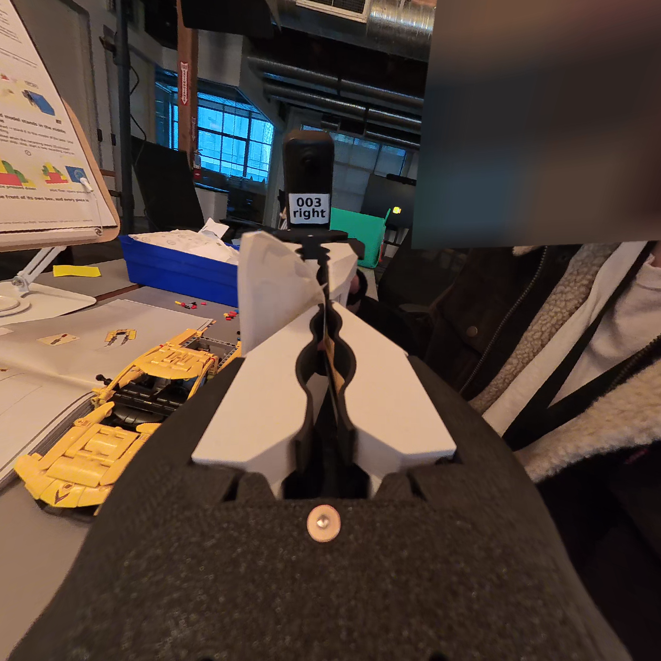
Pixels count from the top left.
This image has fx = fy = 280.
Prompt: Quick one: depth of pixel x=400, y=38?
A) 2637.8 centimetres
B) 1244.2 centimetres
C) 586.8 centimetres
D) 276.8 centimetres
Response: D

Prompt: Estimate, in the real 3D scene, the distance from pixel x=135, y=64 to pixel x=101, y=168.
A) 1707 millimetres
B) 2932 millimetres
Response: A

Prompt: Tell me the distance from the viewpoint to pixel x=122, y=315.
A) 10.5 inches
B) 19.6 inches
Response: B

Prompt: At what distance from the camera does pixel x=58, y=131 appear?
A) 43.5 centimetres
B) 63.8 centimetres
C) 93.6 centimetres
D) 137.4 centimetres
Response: A

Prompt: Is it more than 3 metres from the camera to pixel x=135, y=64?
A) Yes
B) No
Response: A

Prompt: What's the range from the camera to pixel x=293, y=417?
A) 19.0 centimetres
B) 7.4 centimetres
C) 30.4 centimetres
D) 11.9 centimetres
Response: B

